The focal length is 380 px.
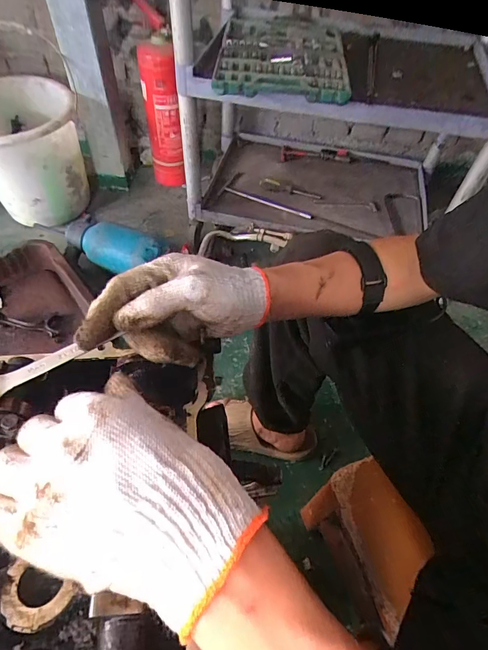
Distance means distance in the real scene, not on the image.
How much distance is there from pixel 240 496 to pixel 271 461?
0.644 meters

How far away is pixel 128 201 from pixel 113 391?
1298 mm

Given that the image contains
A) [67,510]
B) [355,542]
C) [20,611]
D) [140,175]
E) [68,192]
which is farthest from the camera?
[140,175]

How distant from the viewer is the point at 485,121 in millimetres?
756

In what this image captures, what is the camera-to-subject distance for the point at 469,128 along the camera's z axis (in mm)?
775

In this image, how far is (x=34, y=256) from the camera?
1012mm

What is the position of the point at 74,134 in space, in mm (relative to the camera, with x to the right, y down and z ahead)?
(-495, -555, 1104)

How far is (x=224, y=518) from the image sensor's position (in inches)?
6.62

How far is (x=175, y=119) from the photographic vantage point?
52.16 inches

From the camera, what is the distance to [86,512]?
0.164 metres

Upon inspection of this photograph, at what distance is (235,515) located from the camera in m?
0.171

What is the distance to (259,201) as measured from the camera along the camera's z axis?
118.2 centimetres

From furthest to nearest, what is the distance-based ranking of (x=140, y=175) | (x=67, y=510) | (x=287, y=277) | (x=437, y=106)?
(x=140, y=175), (x=437, y=106), (x=287, y=277), (x=67, y=510)

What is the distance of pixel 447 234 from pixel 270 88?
640 mm

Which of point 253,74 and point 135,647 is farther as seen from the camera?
point 253,74

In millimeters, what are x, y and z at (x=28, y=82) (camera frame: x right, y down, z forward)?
(-641, -723, 1127)

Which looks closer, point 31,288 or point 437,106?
point 437,106

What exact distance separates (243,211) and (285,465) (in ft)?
2.426

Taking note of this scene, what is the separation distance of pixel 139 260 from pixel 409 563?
35.10 inches

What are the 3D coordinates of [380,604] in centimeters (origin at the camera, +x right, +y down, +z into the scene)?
(17.2, 35.3, 47.8)

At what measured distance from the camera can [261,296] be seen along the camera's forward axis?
0.317 meters

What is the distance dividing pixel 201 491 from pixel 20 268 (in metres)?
1.038

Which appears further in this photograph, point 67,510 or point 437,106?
point 437,106
